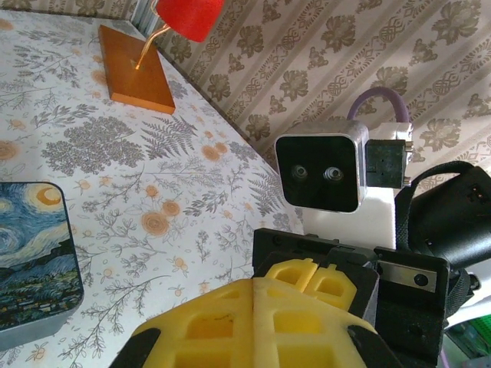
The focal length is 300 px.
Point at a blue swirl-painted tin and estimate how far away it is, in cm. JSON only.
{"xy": [31, 253], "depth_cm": 24.5}
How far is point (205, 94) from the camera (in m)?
0.772
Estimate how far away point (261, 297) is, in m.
0.076
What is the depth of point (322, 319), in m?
0.067
